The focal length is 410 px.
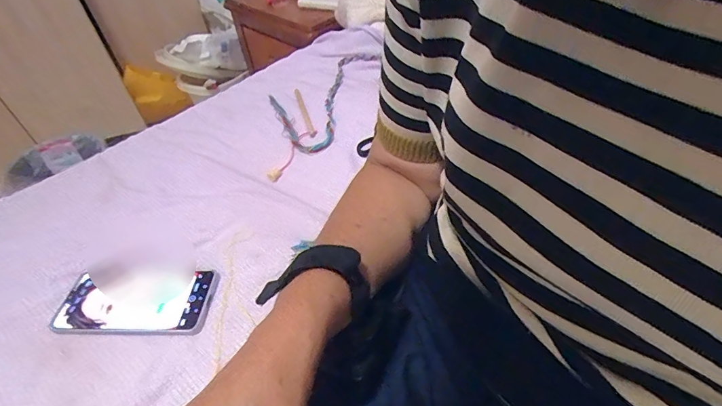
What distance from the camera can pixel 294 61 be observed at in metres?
0.886

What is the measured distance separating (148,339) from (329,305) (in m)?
0.279

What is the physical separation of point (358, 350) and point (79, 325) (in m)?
0.346

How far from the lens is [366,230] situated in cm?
29.0

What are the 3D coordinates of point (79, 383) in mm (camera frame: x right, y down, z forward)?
(-265, 169, 380)

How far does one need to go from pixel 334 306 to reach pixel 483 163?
0.114 m

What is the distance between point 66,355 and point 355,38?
0.721 meters

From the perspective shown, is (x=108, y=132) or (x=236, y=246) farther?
(x=108, y=132)

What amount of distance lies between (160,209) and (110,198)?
7.8 cm

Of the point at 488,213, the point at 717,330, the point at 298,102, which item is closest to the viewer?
the point at 717,330

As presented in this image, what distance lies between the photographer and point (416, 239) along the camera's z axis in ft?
1.061

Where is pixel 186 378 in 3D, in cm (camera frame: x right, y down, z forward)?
(-16.4, 16.5, 38.0)

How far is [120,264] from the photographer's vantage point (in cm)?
47.5

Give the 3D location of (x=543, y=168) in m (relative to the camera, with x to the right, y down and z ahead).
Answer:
(0.082, -0.016, 0.182)

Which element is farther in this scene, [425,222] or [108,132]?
[108,132]

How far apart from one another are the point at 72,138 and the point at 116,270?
38.21 inches

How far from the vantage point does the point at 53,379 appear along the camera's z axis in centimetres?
38.6

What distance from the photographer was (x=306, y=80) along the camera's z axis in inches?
30.85

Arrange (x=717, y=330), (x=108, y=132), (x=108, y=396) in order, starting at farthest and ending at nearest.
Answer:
(x=108, y=132) → (x=108, y=396) → (x=717, y=330)

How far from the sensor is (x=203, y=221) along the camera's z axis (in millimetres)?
524

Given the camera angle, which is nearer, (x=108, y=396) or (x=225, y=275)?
(x=108, y=396)

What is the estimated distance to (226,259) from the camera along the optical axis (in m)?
0.478

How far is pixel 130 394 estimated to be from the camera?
14.55 inches
